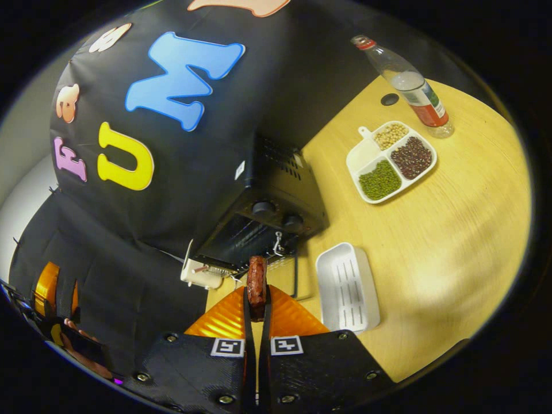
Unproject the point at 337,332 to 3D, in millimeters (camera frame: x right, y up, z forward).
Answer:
(31, -65, 63)

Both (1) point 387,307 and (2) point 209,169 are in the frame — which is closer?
(1) point 387,307

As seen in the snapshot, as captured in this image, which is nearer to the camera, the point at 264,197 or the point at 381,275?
the point at 381,275

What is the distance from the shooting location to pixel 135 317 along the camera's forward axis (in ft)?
2.604

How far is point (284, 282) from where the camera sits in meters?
0.354

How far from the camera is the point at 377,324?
0.164m

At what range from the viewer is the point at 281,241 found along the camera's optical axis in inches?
14.46

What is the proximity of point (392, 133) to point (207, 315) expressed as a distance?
0.370 metres

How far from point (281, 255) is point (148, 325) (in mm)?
1347

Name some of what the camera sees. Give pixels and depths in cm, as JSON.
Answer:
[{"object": "open oven", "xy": [268, 215], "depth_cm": 29.7}, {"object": "tray", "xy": [348, 287], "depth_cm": 23.1}, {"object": "food", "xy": [256, 283], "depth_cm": 11.2}]

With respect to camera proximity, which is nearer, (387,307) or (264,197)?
(387,307)

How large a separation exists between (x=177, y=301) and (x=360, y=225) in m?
1.202

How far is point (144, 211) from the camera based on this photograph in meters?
0.697

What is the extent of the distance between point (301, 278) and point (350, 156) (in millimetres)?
294

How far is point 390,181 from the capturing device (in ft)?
0.814

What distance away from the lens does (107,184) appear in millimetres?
586

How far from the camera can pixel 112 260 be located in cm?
76.6

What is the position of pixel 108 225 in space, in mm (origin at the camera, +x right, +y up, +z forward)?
(-902, -111, 690)
